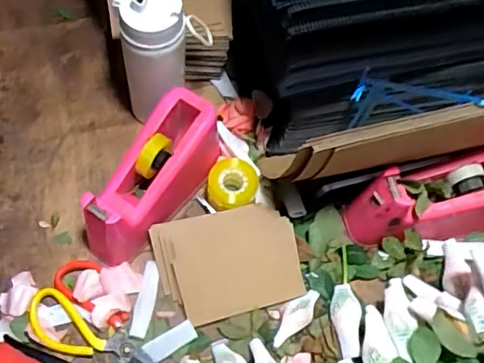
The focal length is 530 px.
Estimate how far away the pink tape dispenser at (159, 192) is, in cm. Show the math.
Opposite edges: (213, 105), (92, 253)
Real size ≈ 22.3 cm
Size in pixels = √((213 − 92)² + (253 − 105)²) = 191 px
Distance = focal length × real size ÷ size in pixels = 530 × 22.3 ÷ 191 = 61.9 cm
